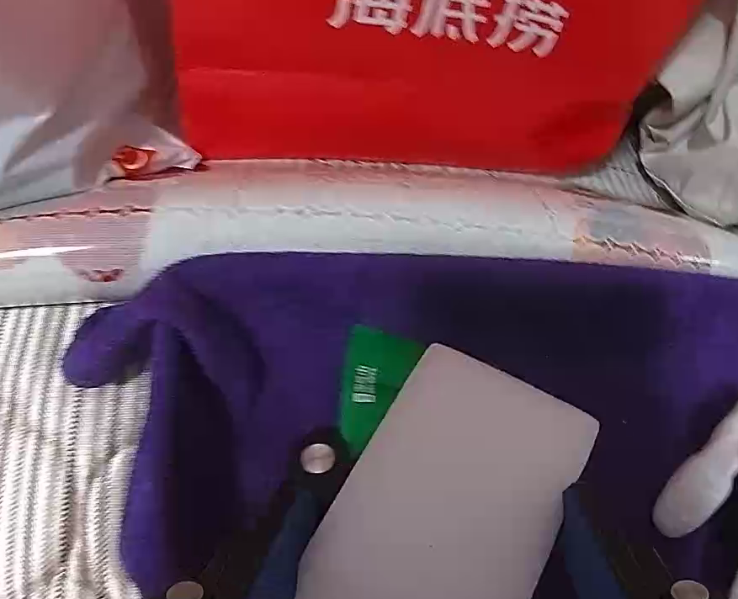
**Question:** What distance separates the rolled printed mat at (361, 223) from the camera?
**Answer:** roughly 18.3 cm

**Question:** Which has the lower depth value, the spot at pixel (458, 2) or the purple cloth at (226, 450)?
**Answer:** the purple cloth at (226, 450)

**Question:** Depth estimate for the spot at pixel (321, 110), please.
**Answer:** roughly 22.6 cm

